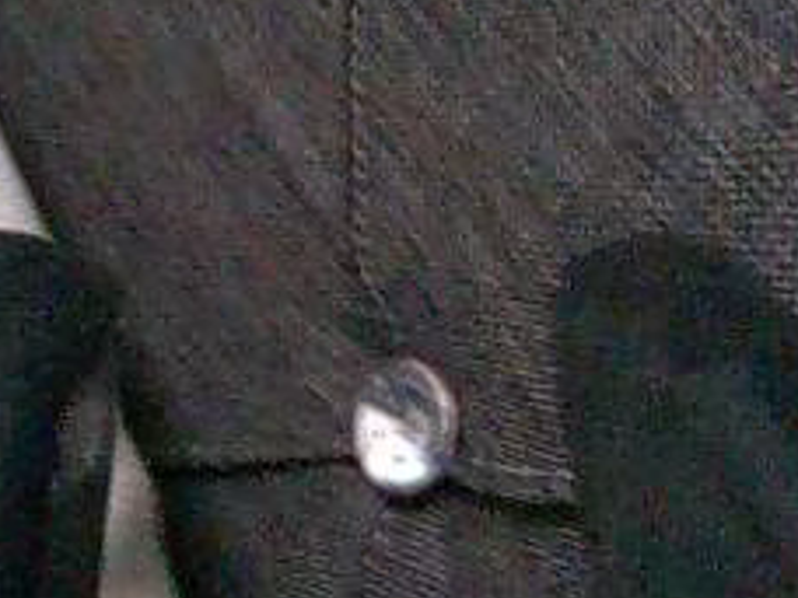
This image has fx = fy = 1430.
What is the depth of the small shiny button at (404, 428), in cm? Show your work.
Physical span ~ 1.8 cm
Endpoints: (404, 358), (404, 498)
Apparent span = 498 - 358 = 140 px
Depth = focal length * physical span / apparent span = 1430 * 1.8 / 140 = 18.4 cm
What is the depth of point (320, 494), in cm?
19.5
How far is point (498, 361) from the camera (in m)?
0.166
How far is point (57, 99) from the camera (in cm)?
25.7
